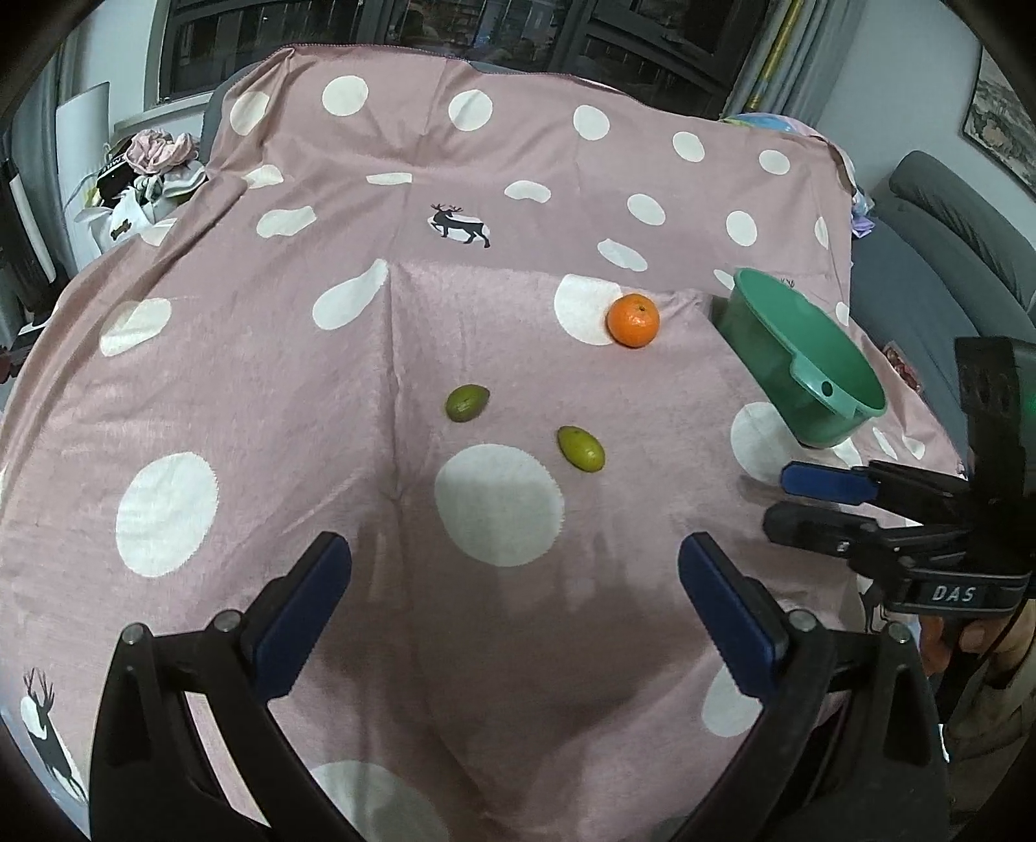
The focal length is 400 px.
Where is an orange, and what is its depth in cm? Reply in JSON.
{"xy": [634, 314], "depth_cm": 29.8}
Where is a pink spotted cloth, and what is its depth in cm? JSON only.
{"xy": [239, 387], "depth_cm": 19.5}
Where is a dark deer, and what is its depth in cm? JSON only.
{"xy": [444, 220], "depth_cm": 39.0}
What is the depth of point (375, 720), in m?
0.10
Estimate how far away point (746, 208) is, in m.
0.57
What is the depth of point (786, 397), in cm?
26.8
